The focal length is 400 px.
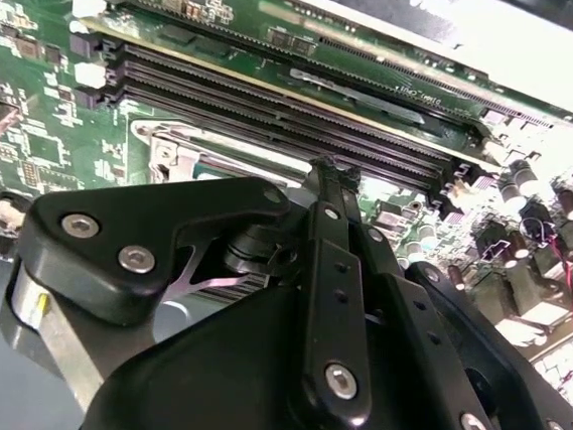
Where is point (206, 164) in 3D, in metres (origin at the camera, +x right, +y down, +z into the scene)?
(-0.034, -0.022, 0.174)

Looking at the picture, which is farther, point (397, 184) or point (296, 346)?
point (397, 184)

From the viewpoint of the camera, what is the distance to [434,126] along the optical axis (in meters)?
0.14

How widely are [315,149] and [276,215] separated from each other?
0.07 metres

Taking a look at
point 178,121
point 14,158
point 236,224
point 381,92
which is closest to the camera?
point 236,224

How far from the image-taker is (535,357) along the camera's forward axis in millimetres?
193

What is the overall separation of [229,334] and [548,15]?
76 mm

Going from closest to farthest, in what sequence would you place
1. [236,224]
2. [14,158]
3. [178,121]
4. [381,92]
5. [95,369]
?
[95,369] → [236,224] → [381,92] → [178,121] → [14,158]

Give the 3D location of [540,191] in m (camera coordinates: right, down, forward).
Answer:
(0.110, -0.010, 0.169)

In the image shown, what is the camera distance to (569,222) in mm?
175

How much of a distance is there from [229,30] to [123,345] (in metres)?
0.11

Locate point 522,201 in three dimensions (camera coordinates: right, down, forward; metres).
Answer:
(0.099, -0.005, 0.163)

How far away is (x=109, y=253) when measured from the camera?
71 mm

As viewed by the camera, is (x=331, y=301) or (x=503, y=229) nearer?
(x=331, y=301)

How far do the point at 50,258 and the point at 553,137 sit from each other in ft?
0.56

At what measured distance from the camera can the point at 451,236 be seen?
0.19m

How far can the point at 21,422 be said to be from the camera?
192 millimetres

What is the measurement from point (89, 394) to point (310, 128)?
0.12 metres

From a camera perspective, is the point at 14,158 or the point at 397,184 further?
the point at 14,158

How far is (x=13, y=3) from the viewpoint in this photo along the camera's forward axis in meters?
0.14

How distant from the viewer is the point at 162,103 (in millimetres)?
159

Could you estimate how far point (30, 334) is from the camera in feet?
0.26

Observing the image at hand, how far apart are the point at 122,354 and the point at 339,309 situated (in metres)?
0.04
